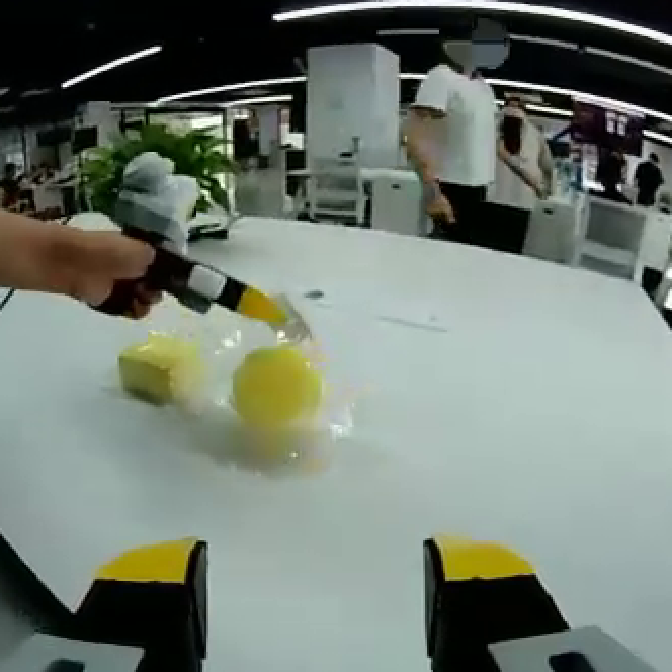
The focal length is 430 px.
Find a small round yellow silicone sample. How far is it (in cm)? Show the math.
Pixel: (276, 381)
Opposite edges: (233, 387), (322, 387)
Span in the image = 322 - 233 = 89 px
Real span ≈ 8.0 cm
Depth = focal length · real span / span in the image = 430 · 8.0 / 89 = 38.7 cm
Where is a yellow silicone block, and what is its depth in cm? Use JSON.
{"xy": [158, 367], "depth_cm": 44.1}
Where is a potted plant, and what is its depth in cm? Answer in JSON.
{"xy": [195, 150], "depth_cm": 86.1}
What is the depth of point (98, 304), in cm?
35.6
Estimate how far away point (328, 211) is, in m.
3.621
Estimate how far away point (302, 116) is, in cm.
522.5
